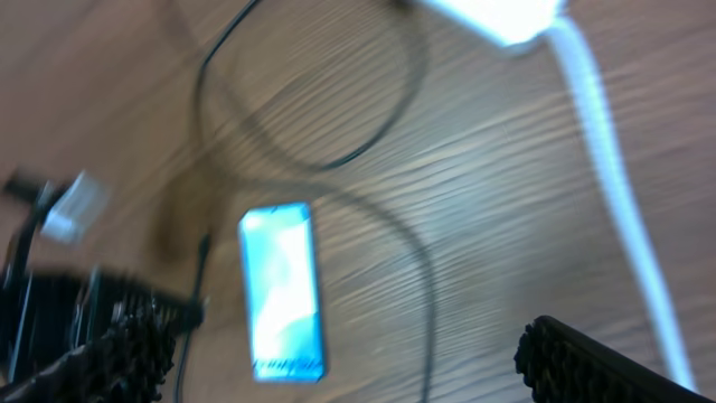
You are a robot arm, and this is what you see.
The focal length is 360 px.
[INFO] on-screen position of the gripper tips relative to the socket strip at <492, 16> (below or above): below
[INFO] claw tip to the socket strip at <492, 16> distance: 10.3 in
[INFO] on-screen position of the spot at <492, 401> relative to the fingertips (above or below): below
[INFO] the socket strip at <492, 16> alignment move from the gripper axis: right: 3.9 in, up: 3.3 in
